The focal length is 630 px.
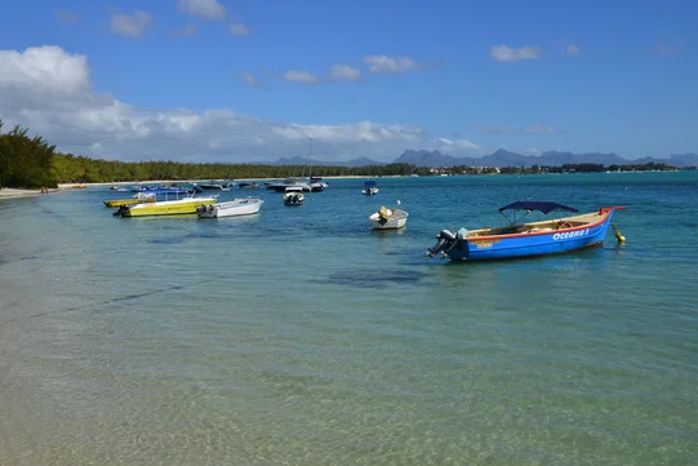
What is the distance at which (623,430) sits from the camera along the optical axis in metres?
8.68

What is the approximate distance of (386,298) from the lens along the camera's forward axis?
18057mm

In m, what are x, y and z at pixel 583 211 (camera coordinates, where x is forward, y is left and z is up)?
(64.14, -23.75, 2.21)

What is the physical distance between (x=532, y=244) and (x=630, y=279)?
5240 millimetres

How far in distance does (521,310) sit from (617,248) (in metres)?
16.7

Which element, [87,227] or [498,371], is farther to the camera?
[87,227]

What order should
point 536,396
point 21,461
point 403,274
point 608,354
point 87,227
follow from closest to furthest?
point 21,461 < point 536,396 < point 608,354 < point 403,274 < point 87,227

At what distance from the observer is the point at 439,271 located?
23402 mm

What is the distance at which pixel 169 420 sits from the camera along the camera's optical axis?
29.6ft

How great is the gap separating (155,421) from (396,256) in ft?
65.5

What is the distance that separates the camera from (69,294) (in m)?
19.0

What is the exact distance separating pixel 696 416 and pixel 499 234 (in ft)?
61.3

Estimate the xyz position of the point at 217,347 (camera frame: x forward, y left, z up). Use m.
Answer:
(12.76, 2.67, -2.33)

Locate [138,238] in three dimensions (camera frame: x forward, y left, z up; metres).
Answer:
(38.02, 12.74, -0.31)

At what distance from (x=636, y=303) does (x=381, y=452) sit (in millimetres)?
11759

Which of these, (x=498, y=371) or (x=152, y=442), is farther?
(x=498, y=371)

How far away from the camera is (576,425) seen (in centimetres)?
883

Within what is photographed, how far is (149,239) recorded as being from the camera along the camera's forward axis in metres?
37.2

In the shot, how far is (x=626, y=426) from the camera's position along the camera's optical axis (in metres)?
8.80

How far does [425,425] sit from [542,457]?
1.66 meters

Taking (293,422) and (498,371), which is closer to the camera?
(293,422)

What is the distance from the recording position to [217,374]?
11.0 m

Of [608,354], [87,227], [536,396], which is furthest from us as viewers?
[87,227]
